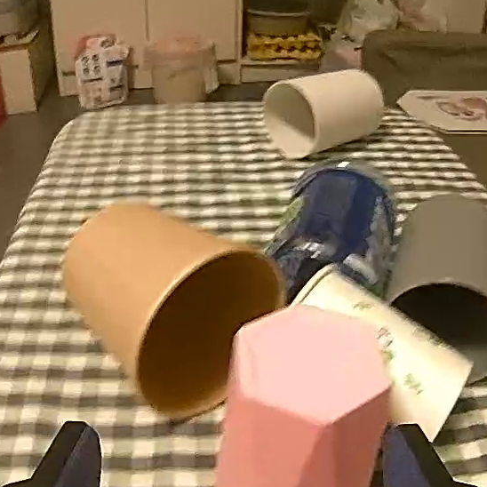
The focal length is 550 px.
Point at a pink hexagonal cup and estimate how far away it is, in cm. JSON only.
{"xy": [307, 408], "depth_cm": 15.6}
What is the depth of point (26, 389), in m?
0.28
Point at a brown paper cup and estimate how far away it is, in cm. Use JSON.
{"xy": [163, 291], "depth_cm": 21.9}
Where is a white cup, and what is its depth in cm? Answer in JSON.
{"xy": [322, 111], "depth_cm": 45.0}
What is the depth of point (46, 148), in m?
1.65
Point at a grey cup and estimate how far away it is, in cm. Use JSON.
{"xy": [450, 267], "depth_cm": 25.6}
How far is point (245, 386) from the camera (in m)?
0.16
